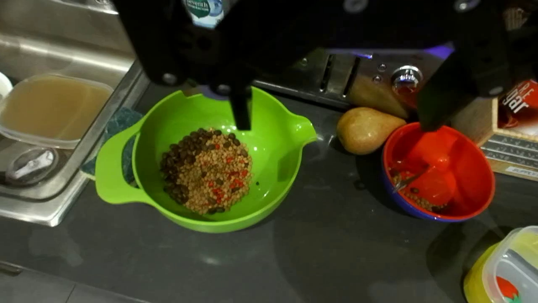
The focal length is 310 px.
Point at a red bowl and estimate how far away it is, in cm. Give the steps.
Location: (472, 173)
Edges: (381, 165), (494, 180)
Apparent size = √((494 - 381)² + (180 - 165)²) = 114 px
Physical size ≈ 13.2 cm
Distance from the camera = focal length × physical size / apparent size = 310 × 13.2 / 114 = 35.9 cm
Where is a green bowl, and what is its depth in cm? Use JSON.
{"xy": [275, 142], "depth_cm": 38.9}
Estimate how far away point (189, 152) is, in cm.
38.2
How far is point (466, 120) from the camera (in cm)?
42.1
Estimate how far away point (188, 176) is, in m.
0.37
